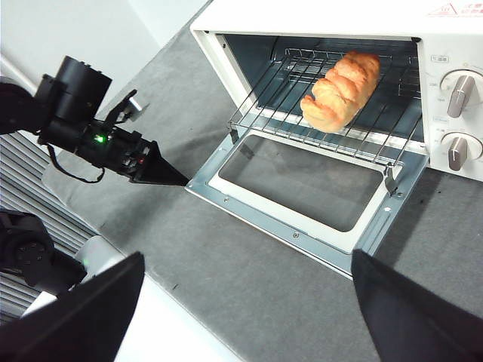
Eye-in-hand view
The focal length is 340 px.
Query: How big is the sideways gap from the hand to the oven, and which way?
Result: 107 mm to the right
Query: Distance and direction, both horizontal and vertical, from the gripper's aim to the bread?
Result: 105 mm to the right, 24 mm up
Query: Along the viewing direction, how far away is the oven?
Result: Approximately 455 mm
